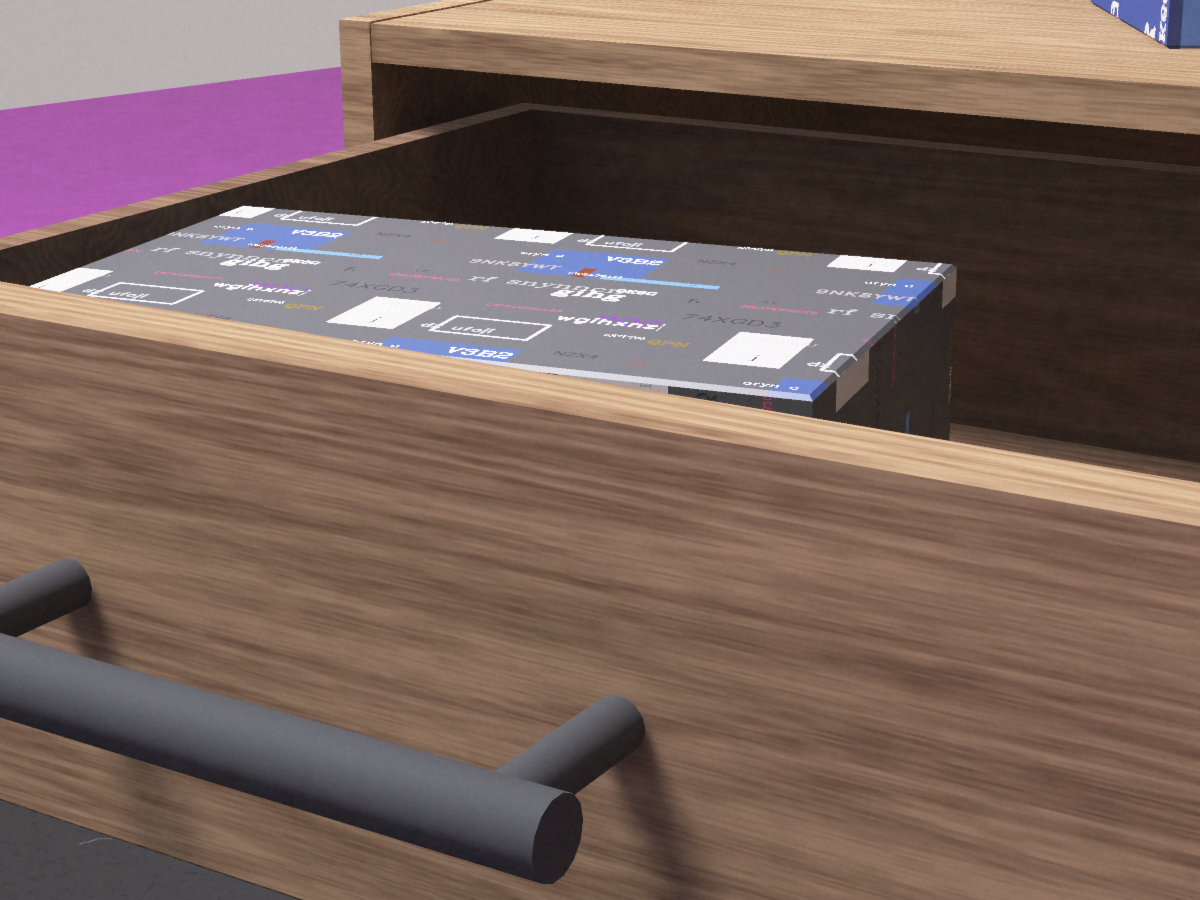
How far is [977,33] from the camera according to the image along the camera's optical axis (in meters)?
0.514

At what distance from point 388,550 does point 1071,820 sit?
0.322 ft

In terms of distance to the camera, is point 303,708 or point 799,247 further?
point 799,247

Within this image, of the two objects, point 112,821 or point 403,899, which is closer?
point 403,899

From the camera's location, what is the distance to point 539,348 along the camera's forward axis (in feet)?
1.221

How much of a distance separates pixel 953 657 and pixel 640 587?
42 millimetres

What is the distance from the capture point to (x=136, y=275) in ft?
1.392

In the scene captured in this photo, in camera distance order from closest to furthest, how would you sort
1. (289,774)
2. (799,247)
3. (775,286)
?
(289,774)
(775,286)
(799,247)

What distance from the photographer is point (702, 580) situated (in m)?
0.272

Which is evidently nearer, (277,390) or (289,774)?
(289,774)

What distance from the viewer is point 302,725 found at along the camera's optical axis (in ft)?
0.896

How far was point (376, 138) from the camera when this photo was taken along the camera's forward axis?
550 mm

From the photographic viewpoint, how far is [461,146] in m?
0.557

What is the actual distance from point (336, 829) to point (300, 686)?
0.022m

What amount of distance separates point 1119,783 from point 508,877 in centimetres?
9.2

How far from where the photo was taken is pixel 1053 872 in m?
0.257

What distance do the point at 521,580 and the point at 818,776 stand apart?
47 mm

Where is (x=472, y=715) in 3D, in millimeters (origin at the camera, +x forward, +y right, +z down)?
(298, -17, 36)

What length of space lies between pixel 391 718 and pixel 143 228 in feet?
0.623

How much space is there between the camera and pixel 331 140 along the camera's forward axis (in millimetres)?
5368

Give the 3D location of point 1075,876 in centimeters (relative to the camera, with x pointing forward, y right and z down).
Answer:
(25.6, 5.5, 4.9)

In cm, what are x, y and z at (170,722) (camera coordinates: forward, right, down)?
(27.9, -5.4, 3.4)

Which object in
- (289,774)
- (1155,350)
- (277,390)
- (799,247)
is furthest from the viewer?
(799,247)
